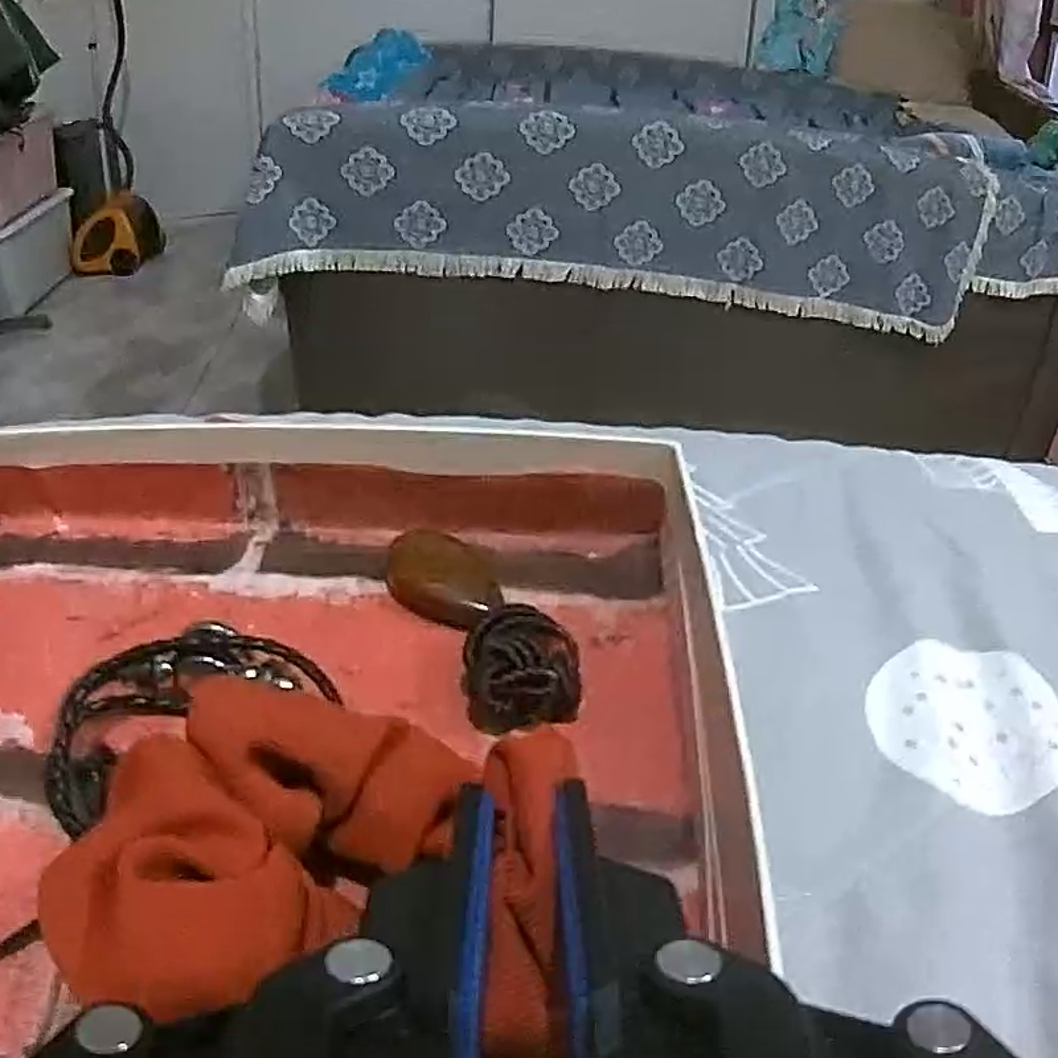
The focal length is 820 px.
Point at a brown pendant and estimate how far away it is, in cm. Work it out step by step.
Location: (437, 574)
Opposite edges: (425, 617), (463, 542)
Span in the image = √((463 − 425)² + (617 − 542)²) = 84 px
Actual span ≈ 2.3 cm
Distance = focal length × actual span / span in the image = 820 × 2.3 / 84 = 22.5 cm
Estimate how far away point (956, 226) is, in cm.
123.6
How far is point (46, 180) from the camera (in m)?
2.29
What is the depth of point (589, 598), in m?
0.22
